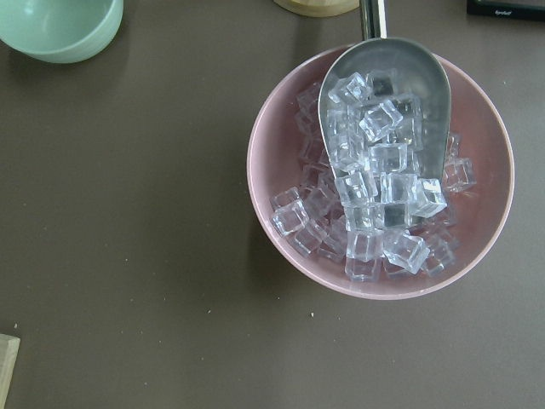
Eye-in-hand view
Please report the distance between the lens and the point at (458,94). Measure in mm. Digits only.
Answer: 319
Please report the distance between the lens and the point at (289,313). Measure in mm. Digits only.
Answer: 375
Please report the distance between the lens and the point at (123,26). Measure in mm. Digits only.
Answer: 437
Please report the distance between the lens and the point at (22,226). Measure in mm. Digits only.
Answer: 402
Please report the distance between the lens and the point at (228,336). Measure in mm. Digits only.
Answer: 374
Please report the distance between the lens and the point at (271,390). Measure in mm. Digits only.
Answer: 364
